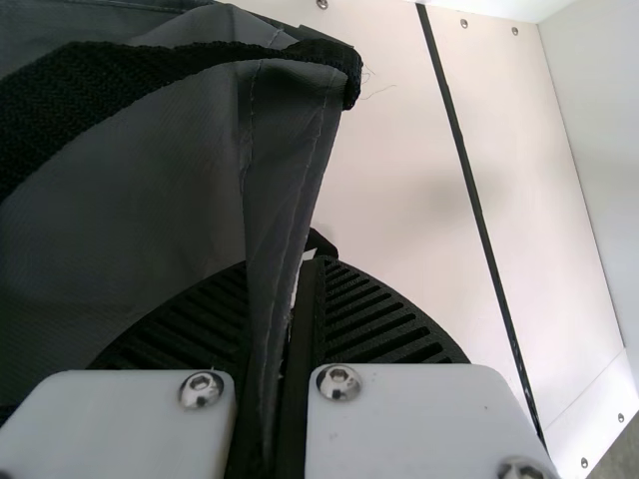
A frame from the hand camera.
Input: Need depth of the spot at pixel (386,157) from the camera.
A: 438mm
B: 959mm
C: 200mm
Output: A
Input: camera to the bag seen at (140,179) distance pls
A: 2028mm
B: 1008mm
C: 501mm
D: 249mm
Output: D
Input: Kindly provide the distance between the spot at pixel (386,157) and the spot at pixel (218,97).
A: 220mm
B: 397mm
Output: A
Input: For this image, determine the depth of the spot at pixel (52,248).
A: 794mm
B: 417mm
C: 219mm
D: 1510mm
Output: C
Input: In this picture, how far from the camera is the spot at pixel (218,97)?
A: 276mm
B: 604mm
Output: A
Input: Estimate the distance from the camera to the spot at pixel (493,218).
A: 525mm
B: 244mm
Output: A
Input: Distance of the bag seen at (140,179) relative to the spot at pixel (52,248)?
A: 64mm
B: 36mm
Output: A
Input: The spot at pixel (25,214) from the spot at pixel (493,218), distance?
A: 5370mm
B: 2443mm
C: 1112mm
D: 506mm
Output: D
